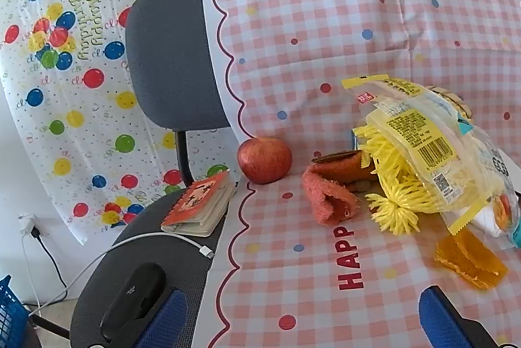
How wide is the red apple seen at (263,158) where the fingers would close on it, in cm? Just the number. 8
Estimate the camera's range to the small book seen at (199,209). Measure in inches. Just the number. 14
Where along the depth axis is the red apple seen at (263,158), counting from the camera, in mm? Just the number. 409
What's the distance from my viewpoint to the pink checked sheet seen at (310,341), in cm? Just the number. 23
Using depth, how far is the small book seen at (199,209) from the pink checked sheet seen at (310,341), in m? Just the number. 0.21
